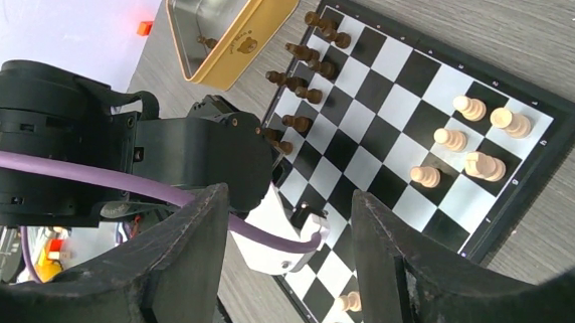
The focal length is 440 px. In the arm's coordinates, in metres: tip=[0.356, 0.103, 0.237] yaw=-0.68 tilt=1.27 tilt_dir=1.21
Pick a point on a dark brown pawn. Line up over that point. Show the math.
Dark brown pawn: at (298, 122)
Spot straight below the gripper: (517, 230)
Offset right in the image ≈ -0.192 m
Offset up in the image ≈ 0.118 m
Image right, in the arm's axes = (cos(yaw), sin(yaw)) = (cos(-0.68), sin(-0.68)) = (0.778, -0.629)
Image up, in the arm's axes = (-sin(yaw), cos(yaw)) = (0.629, 0.778)
Move = offset right * image right + offset up * image up = -0.192 * (0.778, -0.629) + 0.118 * (0.629, 0.778) = (-0.075, 0.213) m
New position = tip + move = (0.356, 0.103) + (-0.075, 0.213) = (0.281, 0.316) m
Distance to move = sqrt((-0.075)^2 + 0.213^2) = 0.226 m
Lined up before moving (within 0.02 m)? 0.226 >= 0.02, so no
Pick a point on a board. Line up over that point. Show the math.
Board: at (377, 116)
Spot straight below the gripper: (517, 230)
Offset right in the image ≈ -0.102 m
Offset up in the image ≈ 0.105 m
Image right, in the arm's axes = (cos(yaw), sin(yaw)) = (cos(-0.68), sin(-0.68)) = (0.778, -0.629)
Image up, in the arm's axes = (-sin(yaw), cos(yaw)) = (0.629, 0.778)
Move = offset right * image right + offset up * image up = -0.102 * (0.778, -0.629) + 0.105 * (0.629, 0.778) = (-0.013, 0.146) m
New position = tip + move = (0.356, 0.103) + (-0.013, 0.146) = (0.343, 0.249) m
Distance to move = sqrt((-0.013)^2 + 0.146^2) = 0.147 m
Lined up before moving (within 0.02 m)? 0.147 >= 0.02, so no
